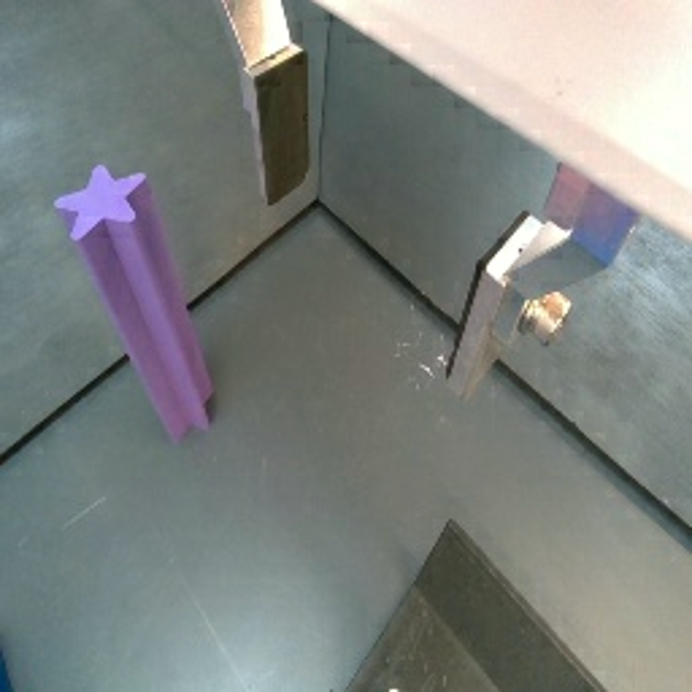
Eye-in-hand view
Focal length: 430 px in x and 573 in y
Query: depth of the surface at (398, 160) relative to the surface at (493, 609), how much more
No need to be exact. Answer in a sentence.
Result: It's 150mm deeper.
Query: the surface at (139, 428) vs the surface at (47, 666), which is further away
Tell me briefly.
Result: Looks like the surface at (139, 428).
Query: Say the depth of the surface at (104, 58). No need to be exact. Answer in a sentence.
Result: The camera is 325mm from the surface at (104, 58).
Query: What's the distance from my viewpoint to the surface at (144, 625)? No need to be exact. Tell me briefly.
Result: About 256mm.
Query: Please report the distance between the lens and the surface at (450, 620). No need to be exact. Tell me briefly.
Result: 248mm.
